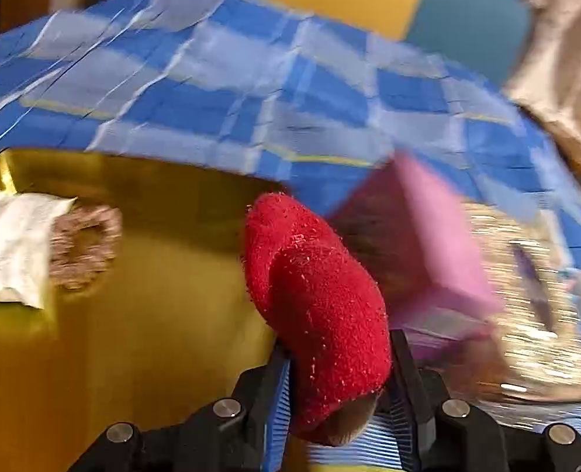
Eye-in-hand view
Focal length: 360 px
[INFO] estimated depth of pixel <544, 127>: 91.6 cm
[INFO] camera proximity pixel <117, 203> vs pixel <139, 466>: Pixel <139, 466>
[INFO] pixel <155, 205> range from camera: 29.0 cm
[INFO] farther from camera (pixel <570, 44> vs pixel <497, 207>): Pixel <570, 44>
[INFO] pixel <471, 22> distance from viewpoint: 79.8 cm
